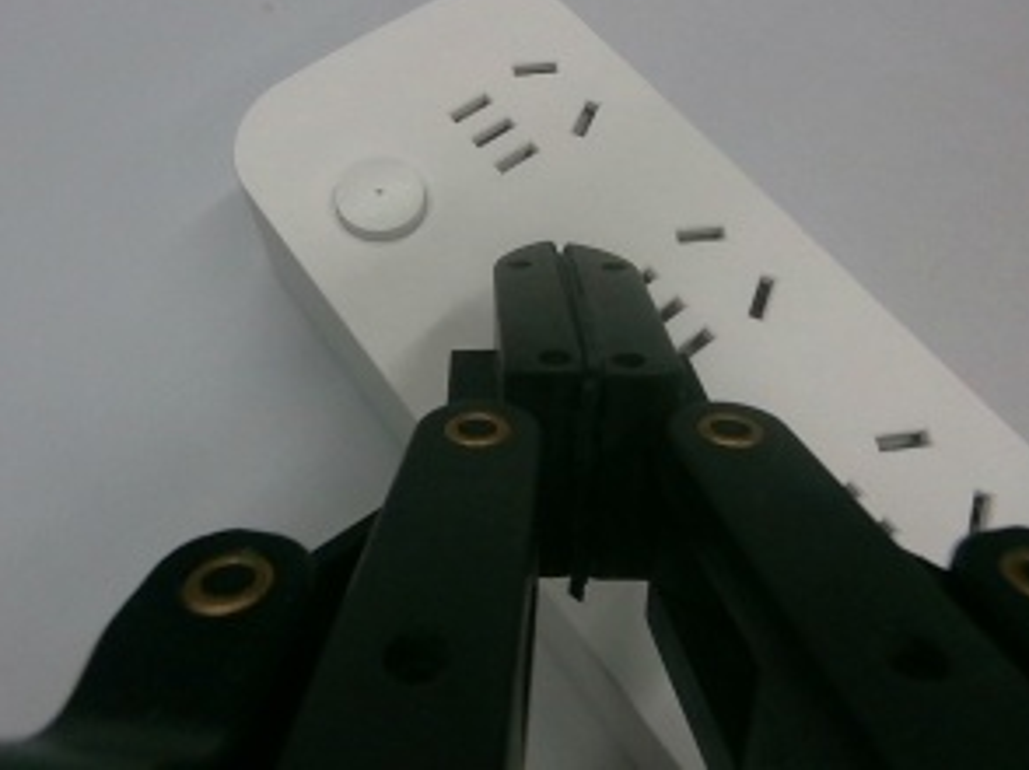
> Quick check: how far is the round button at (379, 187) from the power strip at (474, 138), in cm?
1.9 centimetres
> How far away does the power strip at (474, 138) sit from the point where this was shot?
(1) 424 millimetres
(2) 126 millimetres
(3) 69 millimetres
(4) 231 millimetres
2
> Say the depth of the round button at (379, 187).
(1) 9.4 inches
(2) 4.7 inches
2
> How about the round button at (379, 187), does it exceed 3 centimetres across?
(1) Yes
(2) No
2
